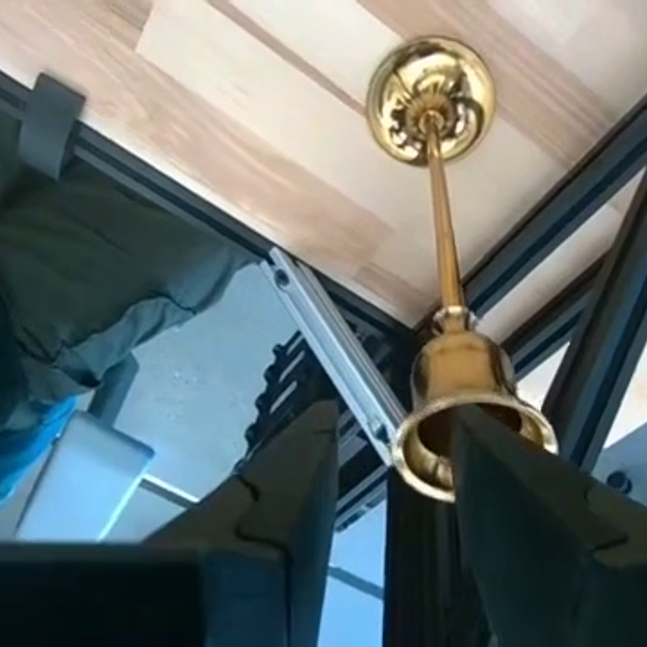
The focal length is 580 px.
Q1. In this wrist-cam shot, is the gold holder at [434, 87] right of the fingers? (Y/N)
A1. Y

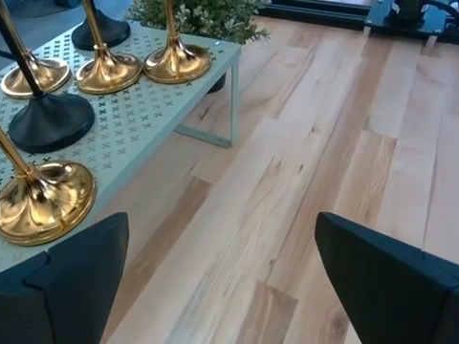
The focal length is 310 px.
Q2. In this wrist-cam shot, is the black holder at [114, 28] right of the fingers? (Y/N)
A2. N

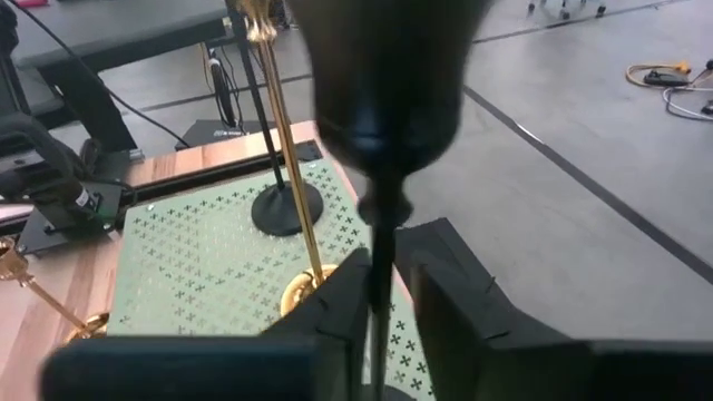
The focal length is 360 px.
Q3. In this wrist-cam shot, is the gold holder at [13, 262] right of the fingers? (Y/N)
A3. N

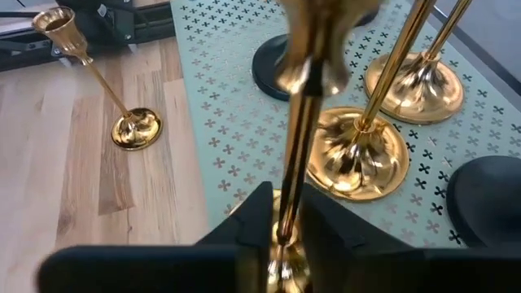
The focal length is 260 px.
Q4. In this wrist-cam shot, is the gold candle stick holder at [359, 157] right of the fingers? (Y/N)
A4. Y

